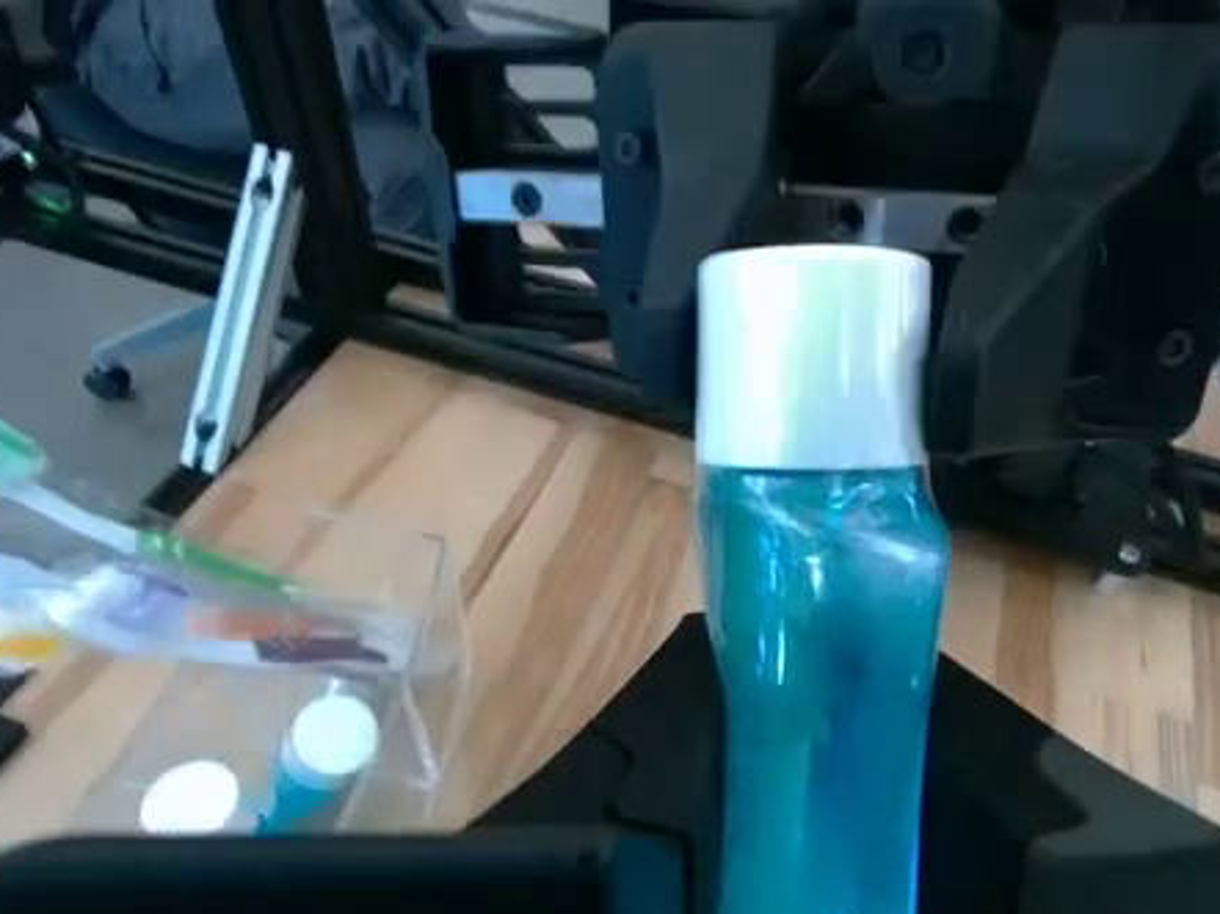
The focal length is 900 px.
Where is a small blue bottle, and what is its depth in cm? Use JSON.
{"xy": [818, 636], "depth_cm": 8.0}
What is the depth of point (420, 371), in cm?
48.1
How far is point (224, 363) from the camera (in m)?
0.423
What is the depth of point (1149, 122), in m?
0.114
